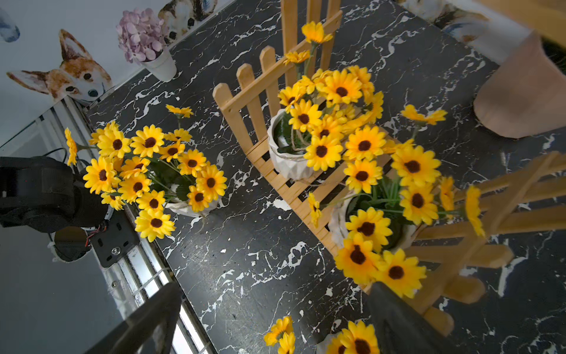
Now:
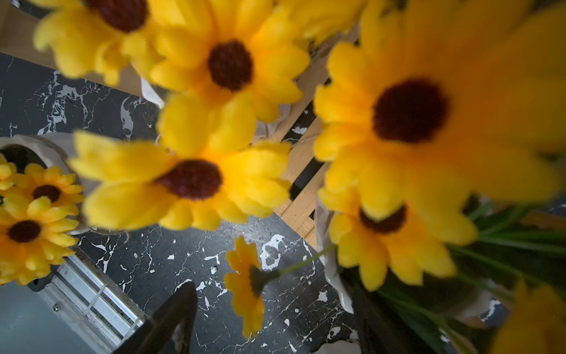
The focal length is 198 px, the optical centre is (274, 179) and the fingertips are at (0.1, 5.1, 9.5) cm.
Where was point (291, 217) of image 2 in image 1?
[314, 226]
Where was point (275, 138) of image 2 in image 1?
[308, 181]
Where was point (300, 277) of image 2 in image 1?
[314, 274]
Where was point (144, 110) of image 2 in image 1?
[232, 157]
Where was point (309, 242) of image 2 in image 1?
[323, 244]
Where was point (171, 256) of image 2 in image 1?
[223, 250]
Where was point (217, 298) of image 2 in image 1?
[250, 288]
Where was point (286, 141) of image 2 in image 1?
[314, 184]
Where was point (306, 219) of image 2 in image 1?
[323, 228]
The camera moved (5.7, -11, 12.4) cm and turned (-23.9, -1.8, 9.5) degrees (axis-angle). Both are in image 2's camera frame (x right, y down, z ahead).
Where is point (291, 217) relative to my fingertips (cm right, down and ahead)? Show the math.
Match in image 1: (314, 226)
Lens distortion: small
Corrected for the turn = (314, 226) rotated by (23.9, 1.8, -9.5) degrees = (321, 135)
Shift in y = 135 - 217 = -82 px
Pixels from centre = 135 - 179 = -44 px
Depth = (focal length × move down - pixels from centre × move ahead) / shift = (198 × (-11) - (-44) × 12.4) / (-82) = (-2178 - (-545.6)) / (-82) = -1632.4 / (-82) = 19.9 cm
Right of the camera ≈ 1.7 cm
Down from the camera ≈ 3.6 cm
From the fingertips = (right, down, depth) - fingertips = (1.7, 3.6, 19.9) - (0.1, 5.1, 9.5) = (1.6, -1.5, 10.4) cm
Between the fingers? no
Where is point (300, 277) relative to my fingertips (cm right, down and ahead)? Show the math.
Match in image 1: (314, 274)
Lens distortion: small
Corrected for the turn = (314, 274) rotated by (23.9, 1.8, -9.5) degrees = (324, 178)
Shift in y = 178 - 277 = -99 px
Pixels from centre = 178 - 179 = -1 px
Depth = (focal length × move down - pixels from centre × move ahead) / shift = (198 × (-11) - (-1) × 12.4) / (-99) = (-2178 - (-12.4)) / (-99) = -2165.6 / (-99) = 21.9 cm
Right of the camera ≈ 2.8 cm
Down from the camera ≈ 10.1 cm
From the fingertips = (right, down, depth) - fingertips = (2.8, 10.1, 21.9) - (0.1, 5.1, 9.5) = (2.7, 5.0, 12.4) cm
Between the fingers? no
